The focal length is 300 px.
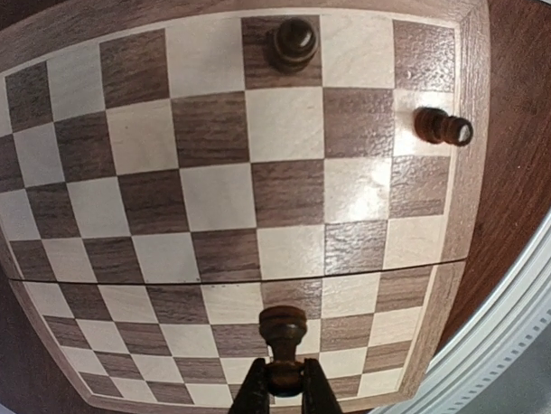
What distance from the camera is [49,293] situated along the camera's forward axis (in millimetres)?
149

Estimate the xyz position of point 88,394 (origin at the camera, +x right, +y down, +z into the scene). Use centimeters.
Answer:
(-16.1, 15.8, 19.2)

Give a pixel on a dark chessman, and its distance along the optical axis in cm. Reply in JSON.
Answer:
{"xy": [284, 336], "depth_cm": 8.8}

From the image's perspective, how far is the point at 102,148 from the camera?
11.9 cm

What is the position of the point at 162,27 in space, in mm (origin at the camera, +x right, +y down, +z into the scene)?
(-46, -72, 102)

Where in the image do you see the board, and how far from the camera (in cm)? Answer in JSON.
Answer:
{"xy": [220, 196], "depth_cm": 12.9}

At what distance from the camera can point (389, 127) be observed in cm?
11.9

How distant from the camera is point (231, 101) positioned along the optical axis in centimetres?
11.5

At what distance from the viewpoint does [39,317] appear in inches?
6.19

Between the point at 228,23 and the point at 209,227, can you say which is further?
the point at 209,227

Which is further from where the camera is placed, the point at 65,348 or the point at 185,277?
the point at 65,348

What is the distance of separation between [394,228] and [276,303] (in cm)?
7.0

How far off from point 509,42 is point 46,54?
0.800 feet

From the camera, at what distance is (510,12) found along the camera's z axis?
11.6 centimetres

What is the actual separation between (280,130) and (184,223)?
0.194 ft

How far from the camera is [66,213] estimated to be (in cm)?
13.0

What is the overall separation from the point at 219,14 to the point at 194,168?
0.210ft

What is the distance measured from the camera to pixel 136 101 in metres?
0.113

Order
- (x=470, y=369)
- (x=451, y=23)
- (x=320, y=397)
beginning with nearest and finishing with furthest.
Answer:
(x=320, y=397) < (x=451, y=23) < (x=470, y=369)
